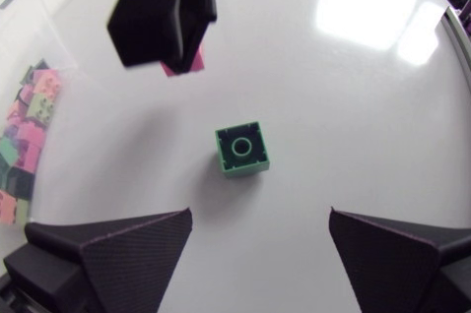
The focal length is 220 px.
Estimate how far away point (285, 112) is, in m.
0.182
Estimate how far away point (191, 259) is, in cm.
14.6
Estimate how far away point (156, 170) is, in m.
0.166
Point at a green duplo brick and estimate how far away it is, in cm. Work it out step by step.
Pixel: (243, 157)
Endpoints: (219, 155), (264, 145)
Span in pixels = sqrt((264 - 219)**2 + (155 - 145)**2) = 46 px
Actual span ~ 3.2 cm
Distance from the camera = focal length * actual span / span in pixels = 220 * 3.2 / 46 = 15.3 cm
